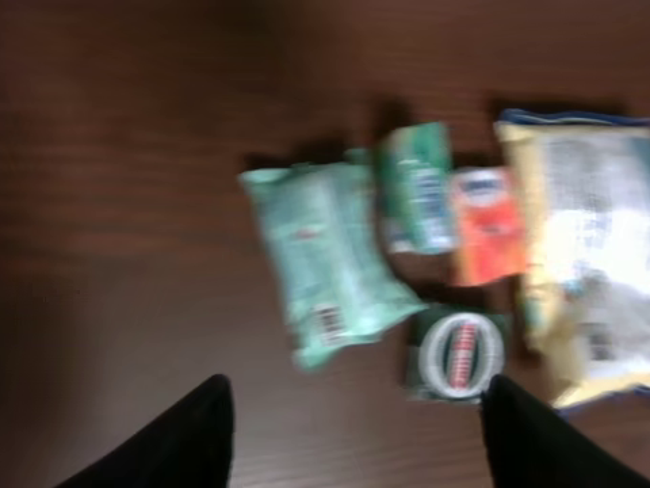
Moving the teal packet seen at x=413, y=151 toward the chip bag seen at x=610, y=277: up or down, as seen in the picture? Down.
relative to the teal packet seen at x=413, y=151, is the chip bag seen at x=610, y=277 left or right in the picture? Right.
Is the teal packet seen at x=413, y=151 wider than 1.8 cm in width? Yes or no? Yes.
